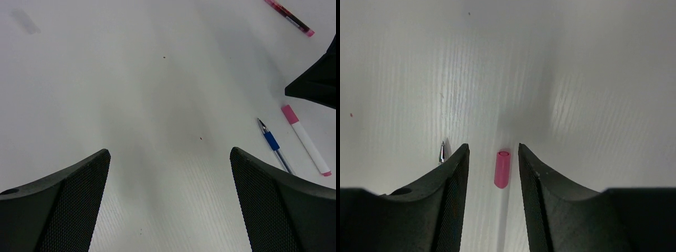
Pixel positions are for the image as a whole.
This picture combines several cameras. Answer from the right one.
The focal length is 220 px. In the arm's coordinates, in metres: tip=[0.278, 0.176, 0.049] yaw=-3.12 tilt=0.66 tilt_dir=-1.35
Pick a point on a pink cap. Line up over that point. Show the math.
Pink cap: pixel (502, 168)
Going straight down, the gripper lands at: (500, 131)
Error right in the image ≈ 0.002 m
Error up in the image ≈ -0.031 m
Image right, in the arm's axes = (cos(yaw), sin(yaw)) = (cos(-3.12), sin(-3.12)) = (-1.000, -0.022)
Image up, in the arm's axes = (-sin(yaw), cos(yaw)) = (0.022, -1.000)
Move = error right · image right + error up · image up = 0.002 · (-1.000, -0.022) + (-0.031) · (0.022, -1.000) = (-0.003, 0.031) m
Target = tip + move = (0.278, 0.176) + (-0.003, 0.031) = (0.275, 0.207) m
Distance to move = √((-0.003)² + 0.031²) = 0.031 m
Lined up before the move (within 0.02 m)? 0.031 ≥ 0.02, so no
